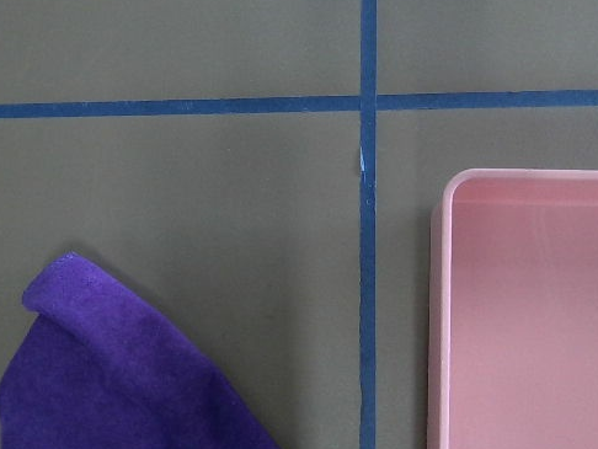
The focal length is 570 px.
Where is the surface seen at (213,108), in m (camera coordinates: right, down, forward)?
(-0.057, -0.077, 0.375)

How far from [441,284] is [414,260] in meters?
0.10

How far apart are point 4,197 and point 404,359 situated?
0.29m

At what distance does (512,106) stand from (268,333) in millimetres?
212

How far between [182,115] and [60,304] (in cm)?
14.3

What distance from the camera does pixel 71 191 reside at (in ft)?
1.26

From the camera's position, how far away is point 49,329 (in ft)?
1.16

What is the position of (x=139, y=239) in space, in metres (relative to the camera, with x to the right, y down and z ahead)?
(-0.108, 0.010, 0.381)

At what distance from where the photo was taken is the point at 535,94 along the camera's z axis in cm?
35.7

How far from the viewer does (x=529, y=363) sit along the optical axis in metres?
0.35

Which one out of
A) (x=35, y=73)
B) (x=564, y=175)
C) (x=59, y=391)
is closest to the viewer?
(x=564, y=175)

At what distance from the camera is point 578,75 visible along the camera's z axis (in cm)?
35.5

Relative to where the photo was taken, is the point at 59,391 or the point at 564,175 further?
the point at 59,391

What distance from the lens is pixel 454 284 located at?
1.177ft

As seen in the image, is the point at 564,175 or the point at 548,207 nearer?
the point at 564,175

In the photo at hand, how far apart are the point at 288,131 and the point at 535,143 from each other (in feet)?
0.51

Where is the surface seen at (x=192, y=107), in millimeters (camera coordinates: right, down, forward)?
(-71, -78, 377)

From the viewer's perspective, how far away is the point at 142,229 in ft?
1.25

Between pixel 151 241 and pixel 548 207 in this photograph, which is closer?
pixel 548 207

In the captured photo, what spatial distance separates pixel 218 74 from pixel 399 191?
0.14 metres

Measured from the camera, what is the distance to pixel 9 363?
1.284 ft

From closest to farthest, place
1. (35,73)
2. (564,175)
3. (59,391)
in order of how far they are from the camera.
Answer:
(564,175)
(59,391)
(35,73)

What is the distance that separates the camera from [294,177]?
0.37m
